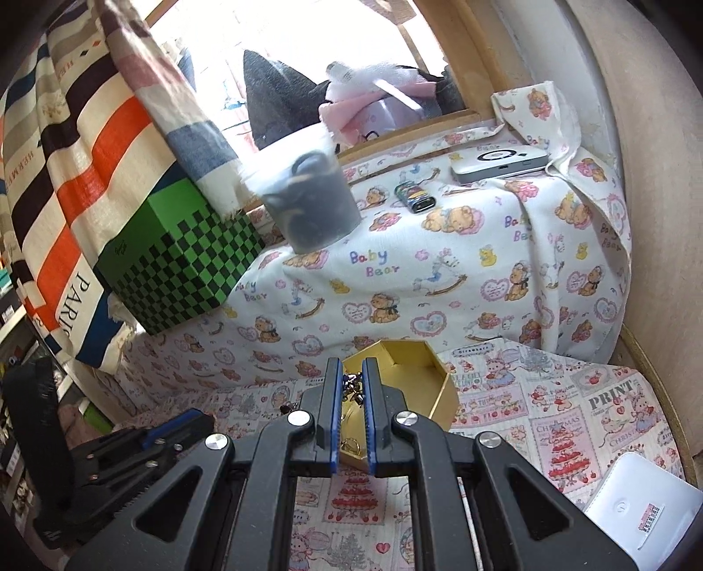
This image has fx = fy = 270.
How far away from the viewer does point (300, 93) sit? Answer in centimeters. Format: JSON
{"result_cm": 52.2}
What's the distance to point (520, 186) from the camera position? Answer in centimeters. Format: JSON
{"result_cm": 17.1}
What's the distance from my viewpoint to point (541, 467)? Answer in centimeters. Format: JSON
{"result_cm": 13.1}
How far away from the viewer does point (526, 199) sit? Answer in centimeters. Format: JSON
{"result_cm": 16.5}
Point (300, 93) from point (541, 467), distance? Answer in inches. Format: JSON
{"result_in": 31.1}
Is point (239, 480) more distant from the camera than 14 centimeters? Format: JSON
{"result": false}
